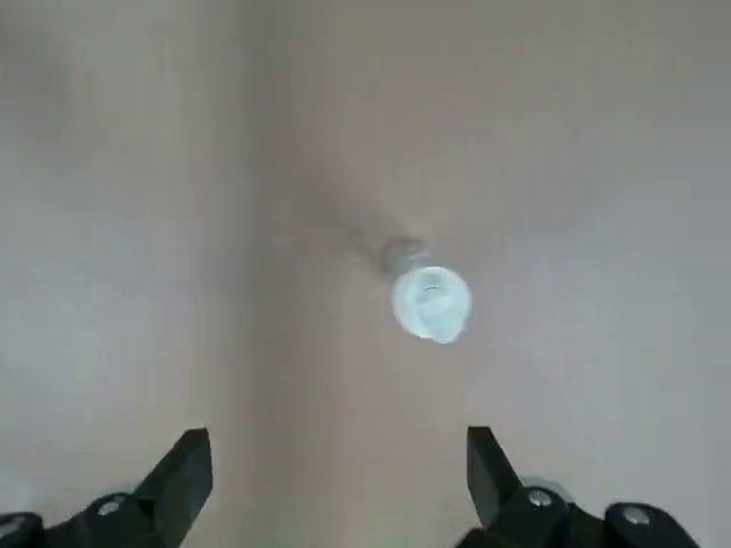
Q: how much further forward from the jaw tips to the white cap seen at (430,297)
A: The gripper's remaining advance to be level with the white cap seen at (430,297) is 7 in.
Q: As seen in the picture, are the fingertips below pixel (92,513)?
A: No.
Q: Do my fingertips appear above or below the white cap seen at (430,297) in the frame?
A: In the frame, the fingertips are below the white cap seen at (430,297).
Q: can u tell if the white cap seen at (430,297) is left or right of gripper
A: With respect to the fingers, the white cap seen at (430,297) is located on the right.
